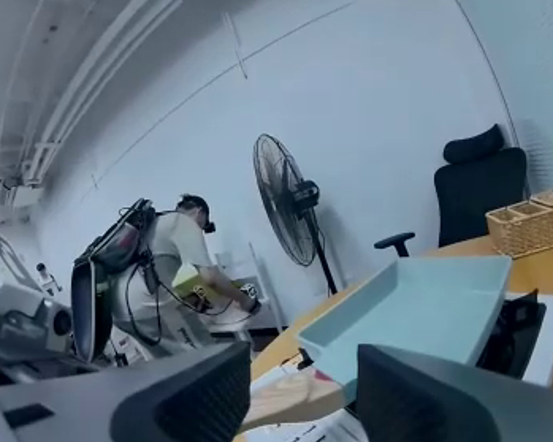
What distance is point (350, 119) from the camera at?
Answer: 1282mm
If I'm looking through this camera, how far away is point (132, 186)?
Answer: 2281mm
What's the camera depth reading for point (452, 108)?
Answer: 985mm
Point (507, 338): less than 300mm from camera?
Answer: yes
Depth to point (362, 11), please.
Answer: 1083mm
